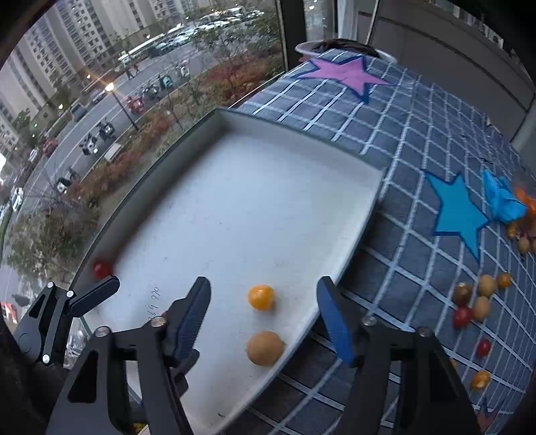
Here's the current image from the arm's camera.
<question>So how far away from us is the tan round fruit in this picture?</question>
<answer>The camera depth at the tan round fruit is 12.3 centimetres.</answer>
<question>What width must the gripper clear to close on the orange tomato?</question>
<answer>For the orange tomato, the width is 2.1 centimetres.</answer>
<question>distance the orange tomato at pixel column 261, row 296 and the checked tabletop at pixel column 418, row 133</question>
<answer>Measured point to point, the orange tomato and the checked tabletop are 30.6 centimetres apart.</answer>
